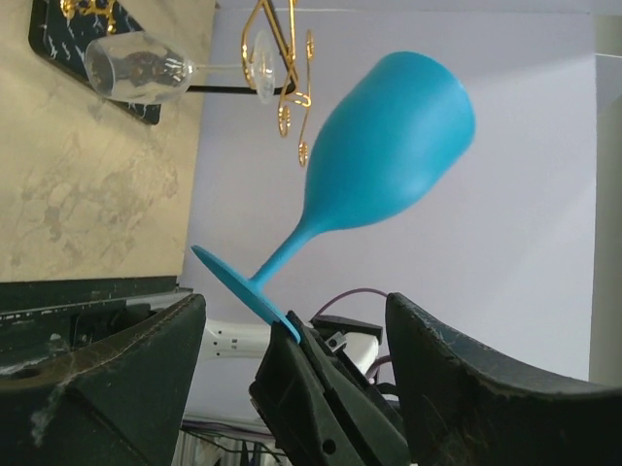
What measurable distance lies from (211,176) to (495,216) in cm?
68.1

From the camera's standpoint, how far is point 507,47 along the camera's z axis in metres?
0.905

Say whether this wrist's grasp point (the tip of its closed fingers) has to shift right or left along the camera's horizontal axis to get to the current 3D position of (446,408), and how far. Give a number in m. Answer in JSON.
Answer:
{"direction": "right", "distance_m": 0.038}

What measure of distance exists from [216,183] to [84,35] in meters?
0.459

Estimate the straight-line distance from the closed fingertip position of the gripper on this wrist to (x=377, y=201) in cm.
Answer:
8.3

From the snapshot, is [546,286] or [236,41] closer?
[546,286]

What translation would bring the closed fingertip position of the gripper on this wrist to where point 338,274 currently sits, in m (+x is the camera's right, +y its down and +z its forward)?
(0.062, 0.064, 0.741)

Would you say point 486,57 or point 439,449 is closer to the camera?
point 439,449

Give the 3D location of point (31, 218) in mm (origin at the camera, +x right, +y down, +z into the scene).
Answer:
(-352, -22, 463)

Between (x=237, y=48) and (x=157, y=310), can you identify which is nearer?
(x=157, y=310)

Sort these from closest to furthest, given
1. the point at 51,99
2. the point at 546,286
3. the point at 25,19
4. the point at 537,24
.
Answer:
1. the point at 25,19
2. the point at 51,99
3. the point at 546,286
4. the point at 537,24

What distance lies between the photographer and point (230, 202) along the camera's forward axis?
922 millimetres

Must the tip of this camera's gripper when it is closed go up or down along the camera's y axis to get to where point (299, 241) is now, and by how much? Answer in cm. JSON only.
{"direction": "up", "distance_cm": 2.2}

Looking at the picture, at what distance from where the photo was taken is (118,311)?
2.076ft

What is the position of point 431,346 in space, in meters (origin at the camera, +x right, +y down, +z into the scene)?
(0.029, 0.027, 0.094)

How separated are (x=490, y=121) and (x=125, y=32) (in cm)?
77.3

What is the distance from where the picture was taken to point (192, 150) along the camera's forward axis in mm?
885

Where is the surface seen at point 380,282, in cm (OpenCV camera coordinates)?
(15.0, 10.8, 87.9)

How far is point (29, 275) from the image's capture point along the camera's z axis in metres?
0.467

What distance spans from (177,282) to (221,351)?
37.0cm

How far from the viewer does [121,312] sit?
63.3cm

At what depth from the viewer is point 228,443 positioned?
94.9cm

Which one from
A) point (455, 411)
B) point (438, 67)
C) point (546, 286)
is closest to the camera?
point (455, 411)

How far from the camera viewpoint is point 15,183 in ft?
1.429

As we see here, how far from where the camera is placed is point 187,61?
38.6 centimetres

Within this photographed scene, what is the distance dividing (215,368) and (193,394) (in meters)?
0.082

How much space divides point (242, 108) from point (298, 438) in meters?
0.856
